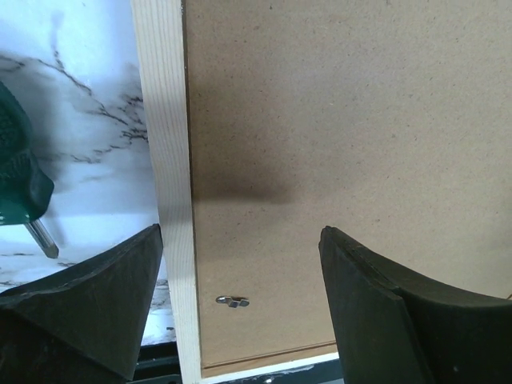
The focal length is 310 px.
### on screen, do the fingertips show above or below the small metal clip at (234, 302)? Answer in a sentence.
The fingertips appear above the small metal clip at (234, 302) in the frame.

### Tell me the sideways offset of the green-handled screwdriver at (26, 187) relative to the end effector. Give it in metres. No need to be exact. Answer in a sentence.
The sideways correction needed to align the end effector with the green-handled screwdriver at (26, 187) is 0.08 metres left.

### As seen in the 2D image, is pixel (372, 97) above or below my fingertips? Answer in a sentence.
Pixel (372, 97) appears above the fingertips in the 2D image.

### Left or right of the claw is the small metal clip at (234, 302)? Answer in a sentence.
The small metal clip at (234, 302) is positioned to the gripper's left.

